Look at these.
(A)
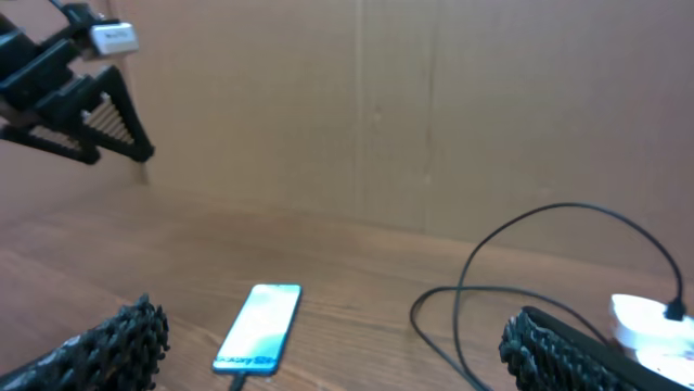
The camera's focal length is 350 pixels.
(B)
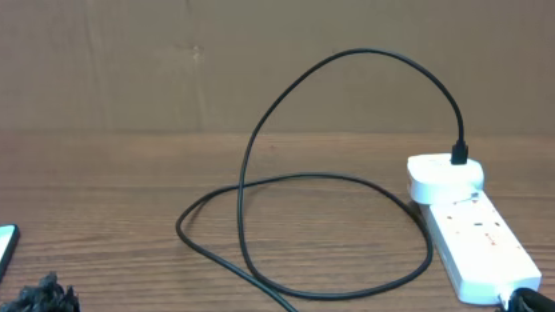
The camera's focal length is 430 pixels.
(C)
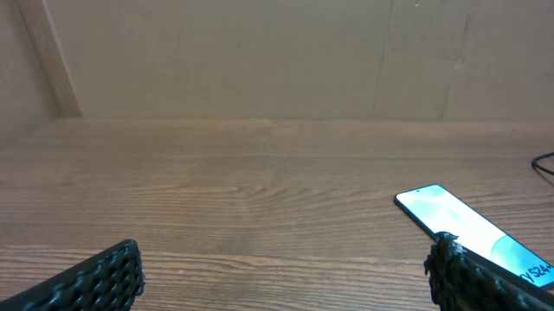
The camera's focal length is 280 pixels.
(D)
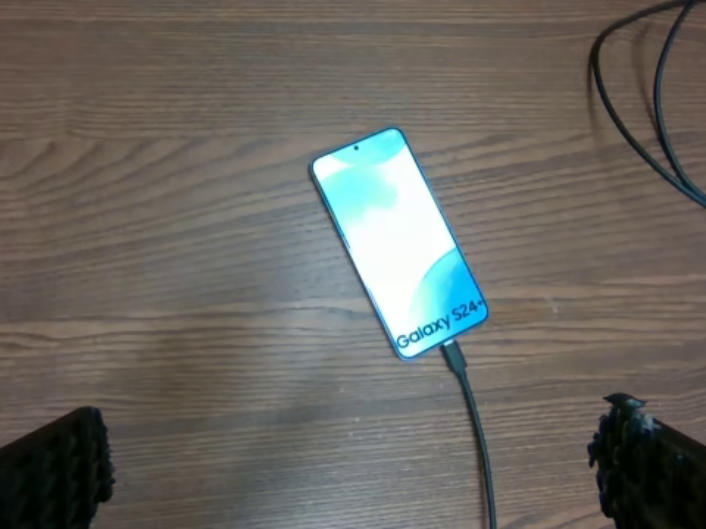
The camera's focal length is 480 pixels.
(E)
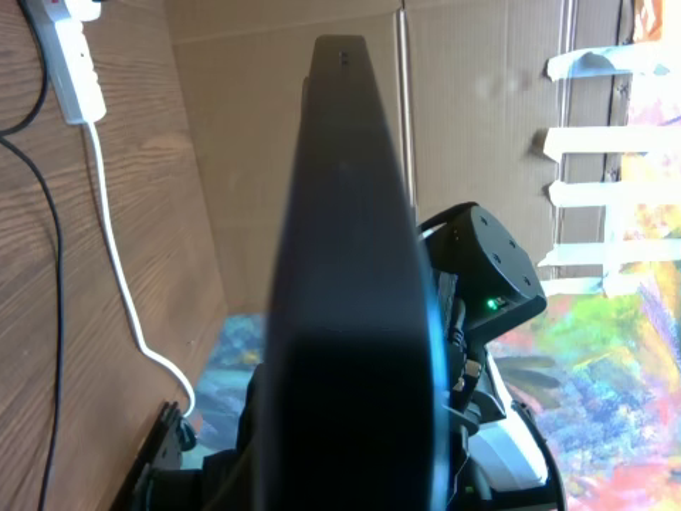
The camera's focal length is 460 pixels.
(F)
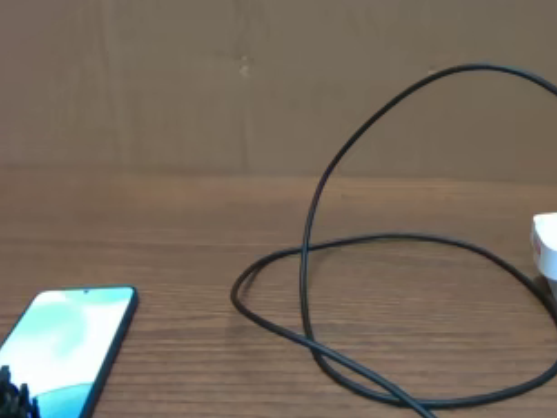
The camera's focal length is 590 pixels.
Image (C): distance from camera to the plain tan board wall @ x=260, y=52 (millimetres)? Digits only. 564
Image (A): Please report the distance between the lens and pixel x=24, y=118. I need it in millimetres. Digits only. 260
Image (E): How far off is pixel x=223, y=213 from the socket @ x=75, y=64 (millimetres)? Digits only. 527
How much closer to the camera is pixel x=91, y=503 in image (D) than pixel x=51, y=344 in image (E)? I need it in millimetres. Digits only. 347
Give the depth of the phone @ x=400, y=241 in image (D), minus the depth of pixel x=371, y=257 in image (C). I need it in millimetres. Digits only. 45
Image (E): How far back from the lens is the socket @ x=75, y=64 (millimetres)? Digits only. 476
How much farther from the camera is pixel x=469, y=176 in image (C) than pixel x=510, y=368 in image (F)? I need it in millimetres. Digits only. 67
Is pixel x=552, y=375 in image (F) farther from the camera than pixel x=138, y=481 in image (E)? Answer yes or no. No
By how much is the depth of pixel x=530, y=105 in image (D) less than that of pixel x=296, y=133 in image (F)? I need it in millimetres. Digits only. 243
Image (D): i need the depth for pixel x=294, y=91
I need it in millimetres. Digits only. 354
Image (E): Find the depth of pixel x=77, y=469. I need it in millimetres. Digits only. 452
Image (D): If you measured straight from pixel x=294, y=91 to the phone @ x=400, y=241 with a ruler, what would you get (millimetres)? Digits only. 137
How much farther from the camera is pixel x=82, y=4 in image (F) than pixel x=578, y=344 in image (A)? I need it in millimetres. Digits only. 546
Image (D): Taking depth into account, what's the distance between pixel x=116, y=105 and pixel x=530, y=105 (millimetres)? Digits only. 314
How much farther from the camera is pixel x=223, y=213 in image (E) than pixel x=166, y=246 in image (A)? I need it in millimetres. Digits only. 305
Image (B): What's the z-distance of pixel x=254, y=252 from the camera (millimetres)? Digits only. 400
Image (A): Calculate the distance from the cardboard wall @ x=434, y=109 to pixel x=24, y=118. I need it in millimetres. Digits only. 543
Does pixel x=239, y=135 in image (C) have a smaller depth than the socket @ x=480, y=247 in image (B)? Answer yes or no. No
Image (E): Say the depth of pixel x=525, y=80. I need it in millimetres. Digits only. 916
